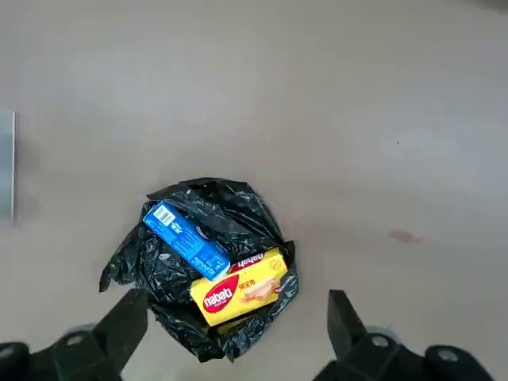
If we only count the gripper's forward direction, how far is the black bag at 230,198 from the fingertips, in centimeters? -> 43.4 centimeters forward.
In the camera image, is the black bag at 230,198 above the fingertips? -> Yes.
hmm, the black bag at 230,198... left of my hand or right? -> Going by the photo, left.
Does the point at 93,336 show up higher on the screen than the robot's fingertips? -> No.
